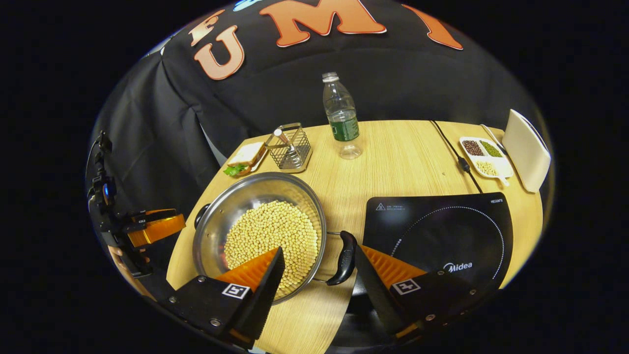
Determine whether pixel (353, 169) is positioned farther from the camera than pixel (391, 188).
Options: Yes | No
Yes
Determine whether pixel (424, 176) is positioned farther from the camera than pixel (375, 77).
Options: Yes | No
No
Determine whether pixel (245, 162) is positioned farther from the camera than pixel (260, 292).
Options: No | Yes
Yes
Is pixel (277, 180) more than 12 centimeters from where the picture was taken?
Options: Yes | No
Yes
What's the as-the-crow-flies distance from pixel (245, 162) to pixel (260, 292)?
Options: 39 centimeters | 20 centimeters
39 centimeters
